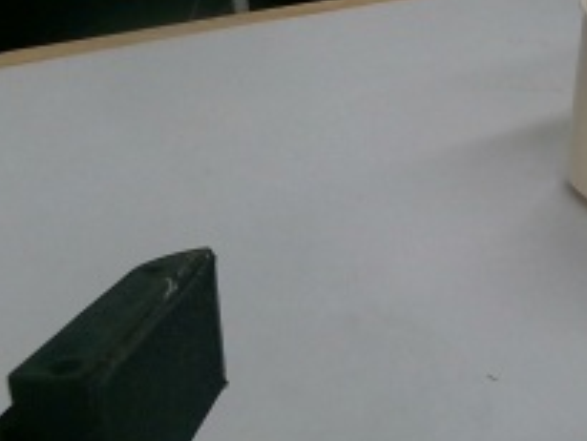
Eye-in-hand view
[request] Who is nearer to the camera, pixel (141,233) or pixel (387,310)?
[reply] Depth-wise, of pixel (141,233) and pixel (387,310), the nearer is pixel (387,310).
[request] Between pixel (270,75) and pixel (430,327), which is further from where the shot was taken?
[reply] Of pixel (430,327) and pixel (270,75), the one with the larger depth is pixel (270,75).
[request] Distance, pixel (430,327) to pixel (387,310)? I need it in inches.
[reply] Pixel (387,310) lies at a distance from pixel (430,327) of about 0.8 inches.
